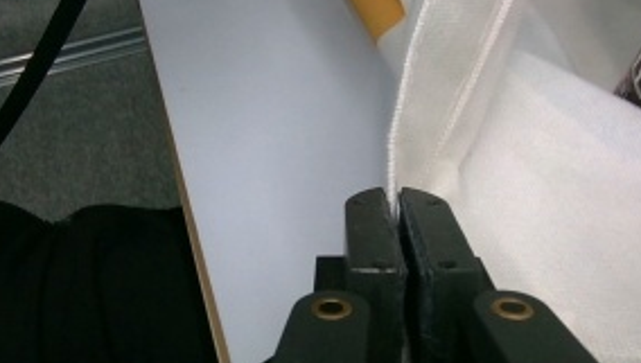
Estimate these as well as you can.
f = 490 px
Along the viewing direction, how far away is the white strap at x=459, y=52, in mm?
about 137 millimetres
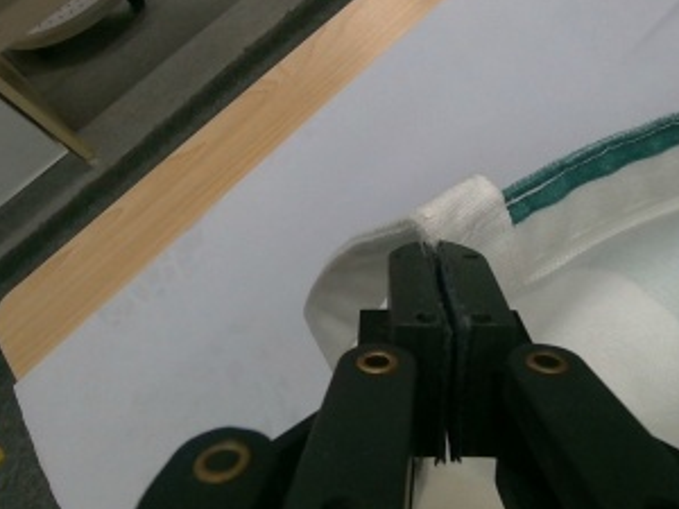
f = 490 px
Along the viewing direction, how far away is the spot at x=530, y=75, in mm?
about 333 millimetres
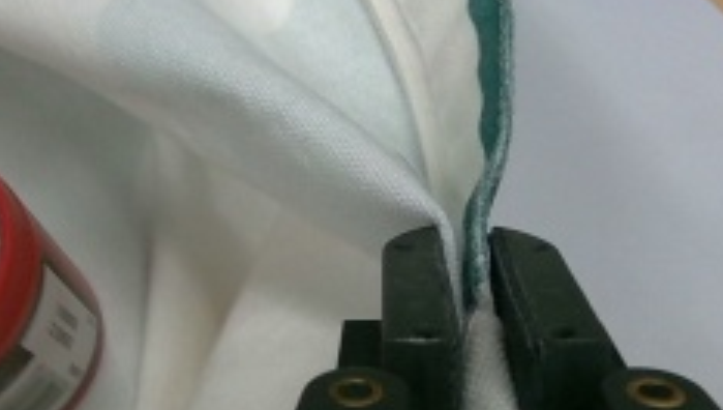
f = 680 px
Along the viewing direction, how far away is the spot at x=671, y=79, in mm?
about 273 millimetres
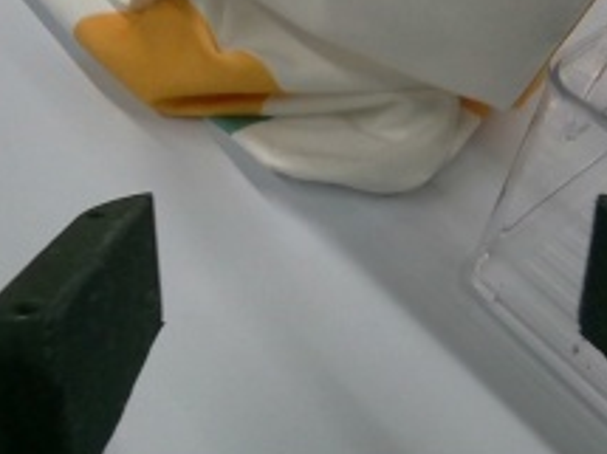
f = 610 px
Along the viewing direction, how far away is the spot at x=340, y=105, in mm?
about 194 millimetres
